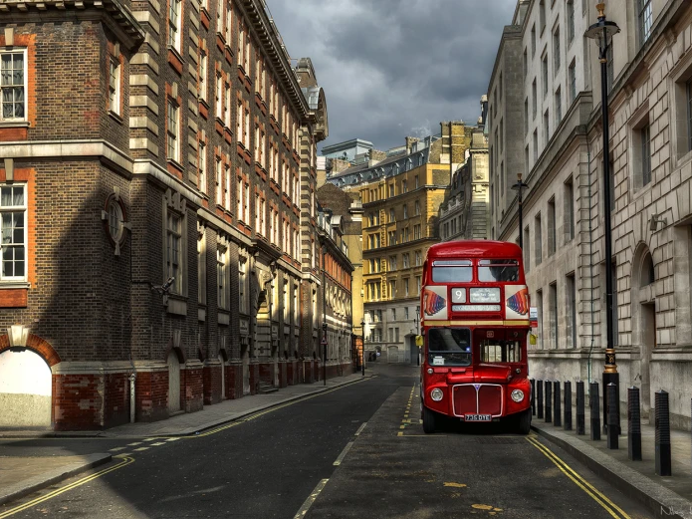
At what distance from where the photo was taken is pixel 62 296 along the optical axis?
21.3 m

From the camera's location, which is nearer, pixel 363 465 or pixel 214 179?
pixel 363 465

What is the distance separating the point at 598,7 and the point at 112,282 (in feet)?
43.6

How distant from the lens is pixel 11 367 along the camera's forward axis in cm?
2131

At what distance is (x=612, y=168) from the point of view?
27830 millimetres

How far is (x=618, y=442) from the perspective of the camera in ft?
50.4

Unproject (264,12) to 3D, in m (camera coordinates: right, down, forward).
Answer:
(-3.97, -12.01, 42.76)

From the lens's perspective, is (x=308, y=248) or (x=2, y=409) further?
(x=308, y=248)

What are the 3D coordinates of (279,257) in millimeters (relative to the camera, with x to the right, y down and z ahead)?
(-3476, -103, 45793)

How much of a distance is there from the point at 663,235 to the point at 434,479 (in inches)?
431

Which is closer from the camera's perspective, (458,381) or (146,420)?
(458,381)

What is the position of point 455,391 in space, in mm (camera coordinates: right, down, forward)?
(2380, 2878, 19123)

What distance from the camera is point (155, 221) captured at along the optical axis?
2509cm

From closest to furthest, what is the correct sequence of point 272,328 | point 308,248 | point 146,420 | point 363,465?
point 363,465
point 146,420
point 272,328
point 308,248

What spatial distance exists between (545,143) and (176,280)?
20.6 metres

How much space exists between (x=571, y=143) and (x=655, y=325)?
10.0m

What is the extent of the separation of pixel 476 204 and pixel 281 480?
219ft

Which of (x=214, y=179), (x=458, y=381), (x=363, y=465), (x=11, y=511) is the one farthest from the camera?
(x=214, y=179)

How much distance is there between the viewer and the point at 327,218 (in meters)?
75.2

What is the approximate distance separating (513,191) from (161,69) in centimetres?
3001

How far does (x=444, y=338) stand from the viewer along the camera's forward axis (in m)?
19.5

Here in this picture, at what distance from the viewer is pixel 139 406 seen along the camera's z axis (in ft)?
76.4

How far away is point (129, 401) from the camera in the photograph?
75.4ft
